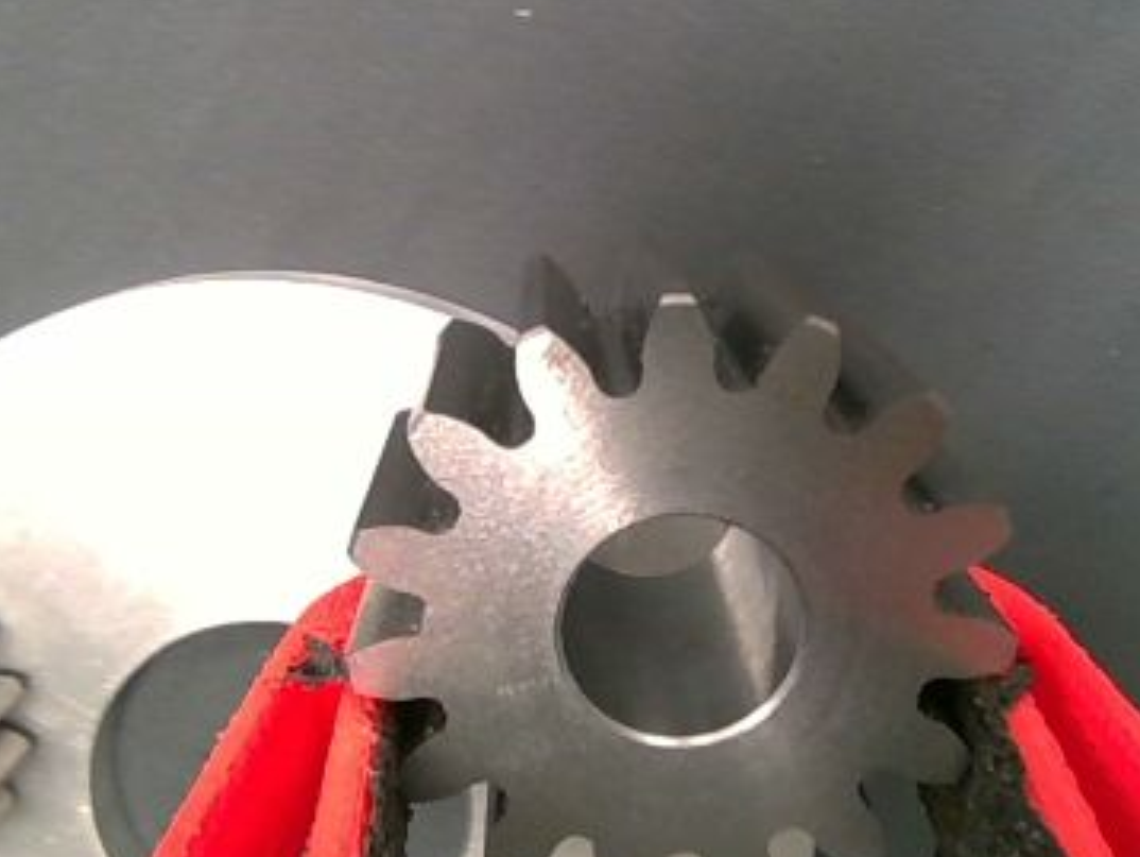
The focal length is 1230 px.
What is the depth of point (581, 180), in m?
0.153
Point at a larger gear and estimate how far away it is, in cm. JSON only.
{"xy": [638, 479], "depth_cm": 7.3}
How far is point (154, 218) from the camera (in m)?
0.155
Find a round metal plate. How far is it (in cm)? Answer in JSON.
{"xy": [128, 479], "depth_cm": 15.4}
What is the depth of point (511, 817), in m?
0.077
